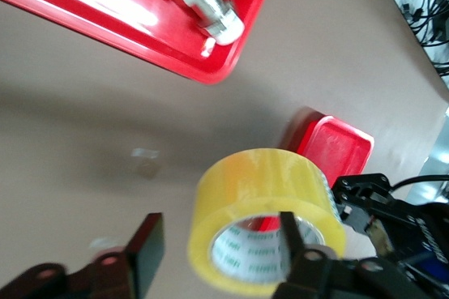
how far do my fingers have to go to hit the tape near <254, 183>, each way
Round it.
2 cm right, then 0 cm up, then 6 cm forward

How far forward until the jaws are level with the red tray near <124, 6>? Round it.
18 cm

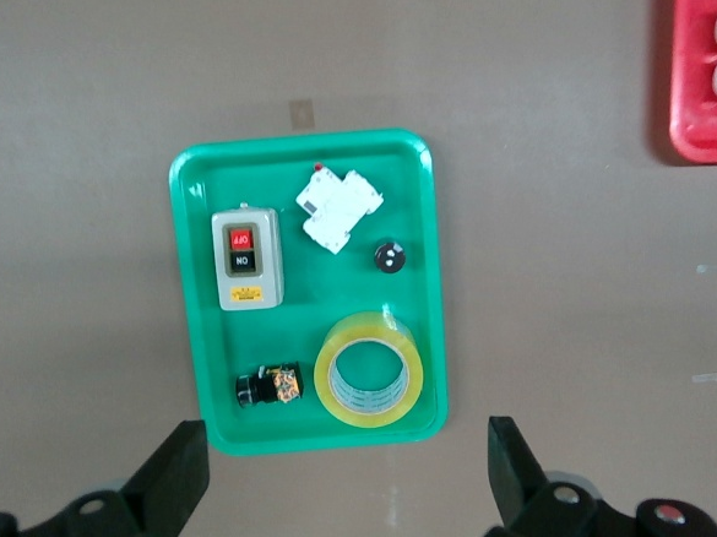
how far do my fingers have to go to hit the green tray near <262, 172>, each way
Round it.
11 cm left, then 11 cm up, then 34 cm forward

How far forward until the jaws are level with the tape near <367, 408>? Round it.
32 cm

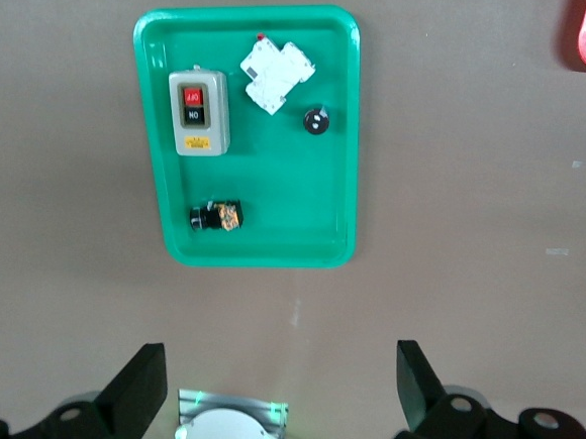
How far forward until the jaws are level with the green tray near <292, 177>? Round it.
37 cm

